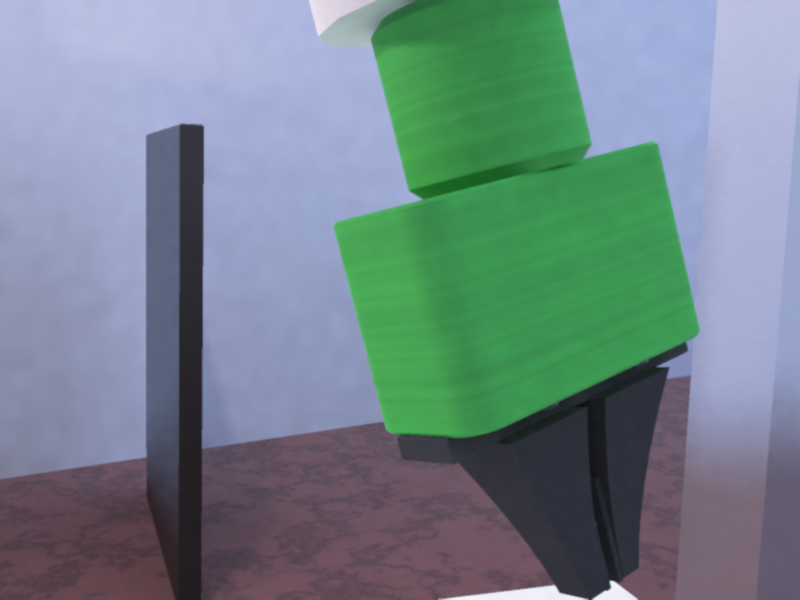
1. How far off is the spot at x=350, y=351 from whoever took this picture (m)? Answer in a sentence.
The range from the camera to the spot at x=350, y=351 is 3.63 meters.
2. depth of the spot at x=533, y=280
Measure in m. Answer in a sentence.
The range from the camera to the spot at x=533, y=280 is 0.22 meters.
3. the spot at x=256, y=251 vs the spot at x=643, y=33, which is further away
Answer in a sentence.
As for the spot at x=256, y=251 and the spot at x=643, y=33, the farther away is the spot at x=643, y=33.
4. So how far is the spot at x=643, y=33 from the spot at x=533, y=280 (m)? Answer in a sentence.
Measured in 3D, the distance from the spot at x=643, y=33 to the spot at x=533, y=280 is 4.43 meters.
5. The spot at x=517, y=312 further away than the spot at x=488, y=502? Write 1 for yes and 0 for no.
0
6. Compute the depth of the spot at x=508, y=206 in camera coordinates. Measure in m. Answer in a sentence.
The depth of the spot at x=508, y=206 is 0.22 meters.
